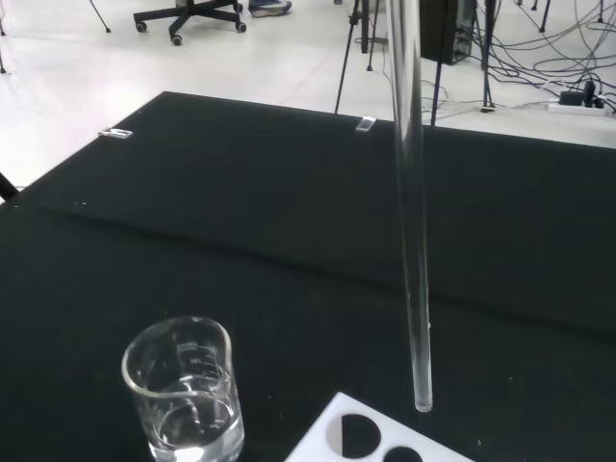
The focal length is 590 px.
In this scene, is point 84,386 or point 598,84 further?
point 598,84

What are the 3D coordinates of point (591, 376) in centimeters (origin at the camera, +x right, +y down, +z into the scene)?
(22.3, 11.5, 47.1)

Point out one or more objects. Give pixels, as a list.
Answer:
- rod (413, 212)

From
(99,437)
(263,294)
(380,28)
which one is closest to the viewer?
(99,437)

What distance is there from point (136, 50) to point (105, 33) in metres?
0.40

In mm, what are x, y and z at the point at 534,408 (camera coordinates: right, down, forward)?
(170, 134, 450)

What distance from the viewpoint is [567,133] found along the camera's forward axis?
241.5cm

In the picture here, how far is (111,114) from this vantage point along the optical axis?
263.2 cm

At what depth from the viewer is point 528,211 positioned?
2.145ft

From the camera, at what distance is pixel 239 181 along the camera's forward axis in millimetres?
730

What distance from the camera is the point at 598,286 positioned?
55.4cm

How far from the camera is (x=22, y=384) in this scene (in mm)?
487

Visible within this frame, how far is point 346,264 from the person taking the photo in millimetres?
593

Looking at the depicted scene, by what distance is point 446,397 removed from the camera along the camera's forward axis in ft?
1.51

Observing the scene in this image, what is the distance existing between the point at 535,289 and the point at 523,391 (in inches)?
4.90

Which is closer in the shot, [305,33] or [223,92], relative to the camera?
[223,92]

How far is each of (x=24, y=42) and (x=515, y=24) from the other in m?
2.84

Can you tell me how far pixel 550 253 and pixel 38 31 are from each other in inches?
147.71
